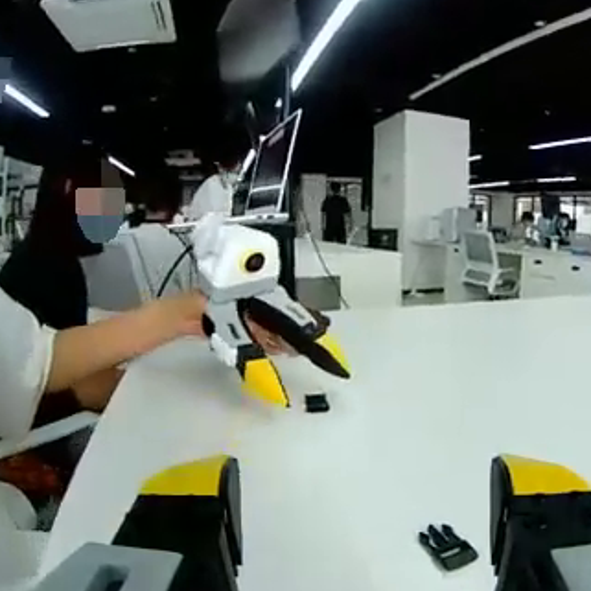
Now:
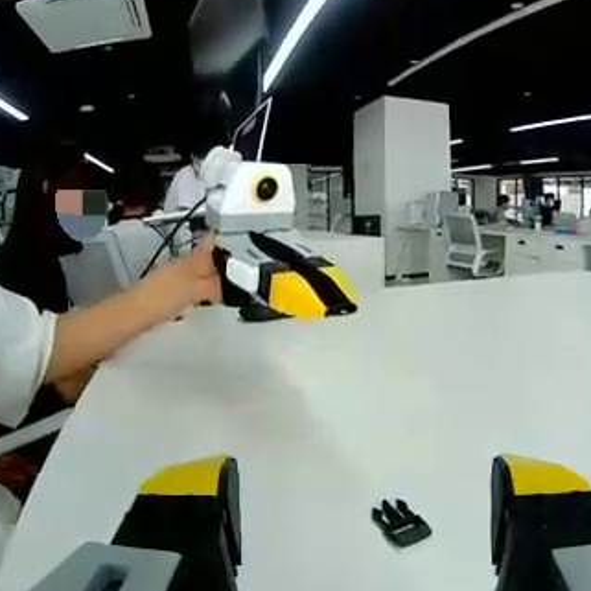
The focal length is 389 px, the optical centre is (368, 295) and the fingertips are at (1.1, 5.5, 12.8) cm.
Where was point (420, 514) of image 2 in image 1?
[465, 539]
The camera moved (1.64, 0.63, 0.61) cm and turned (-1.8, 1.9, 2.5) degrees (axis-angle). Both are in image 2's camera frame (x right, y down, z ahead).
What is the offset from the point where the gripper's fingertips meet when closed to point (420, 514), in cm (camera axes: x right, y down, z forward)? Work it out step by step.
In image 1: (465, 539)
Lens distortion: too large to triangulate
Depth by eye ~ 18.4 cm
Right of the camera ~ 2.8 cm
Down from the camera ~ 11.8 cm
From the fingertips = (right, down, depth) - fingertips = (2.8, 11.8, 18.4) - (1.1, 5.5, 12.8) = (1.7, 6.3, 5.6) cm
Would the fingertips close on that exact spot? no
